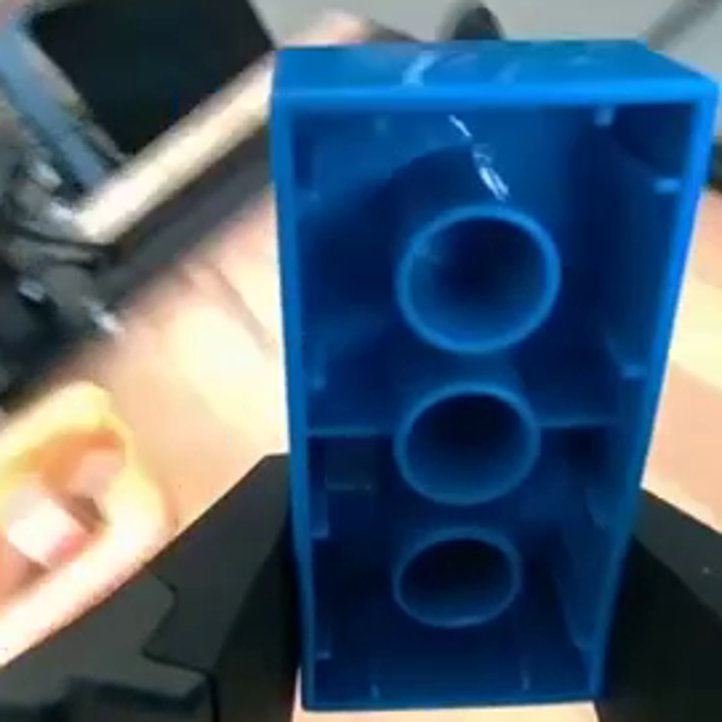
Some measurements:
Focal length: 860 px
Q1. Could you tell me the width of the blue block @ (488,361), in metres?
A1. 0.032 m

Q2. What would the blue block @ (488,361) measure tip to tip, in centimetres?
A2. 6.6 cm

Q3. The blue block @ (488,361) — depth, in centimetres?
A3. 8.1 cm

